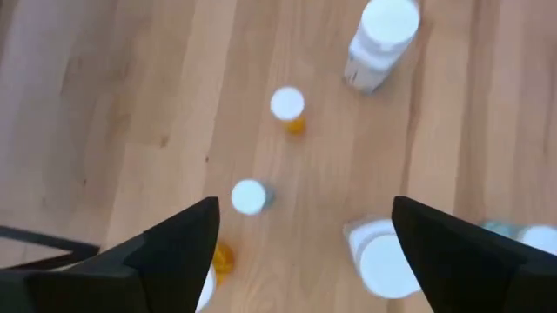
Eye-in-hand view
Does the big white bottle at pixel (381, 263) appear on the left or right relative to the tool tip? right
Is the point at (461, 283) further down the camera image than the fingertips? yes
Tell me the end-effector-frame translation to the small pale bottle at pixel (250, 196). 3.3 cm to the left, 4.3 cm down, 9.2 cm forward
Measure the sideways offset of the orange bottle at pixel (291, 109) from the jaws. 0.2 cm to the left
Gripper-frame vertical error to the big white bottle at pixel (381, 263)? 6.4 cm down
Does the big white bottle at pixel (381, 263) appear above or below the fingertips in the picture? below
